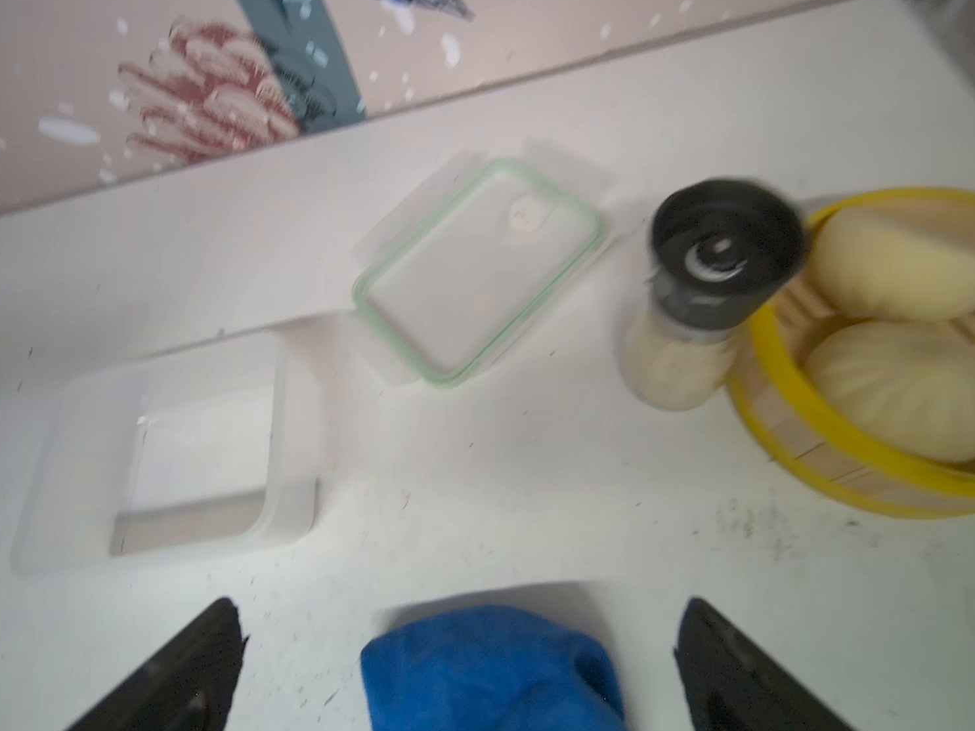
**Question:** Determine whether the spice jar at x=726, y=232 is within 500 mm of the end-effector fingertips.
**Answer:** yes

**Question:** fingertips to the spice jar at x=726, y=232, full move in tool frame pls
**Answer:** right by 129 mm, up by 48 mm, forward by 154 mm

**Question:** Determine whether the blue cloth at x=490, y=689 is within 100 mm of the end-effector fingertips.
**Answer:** no

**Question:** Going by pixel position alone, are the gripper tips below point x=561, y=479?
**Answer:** yes

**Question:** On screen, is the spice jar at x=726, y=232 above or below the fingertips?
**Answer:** above

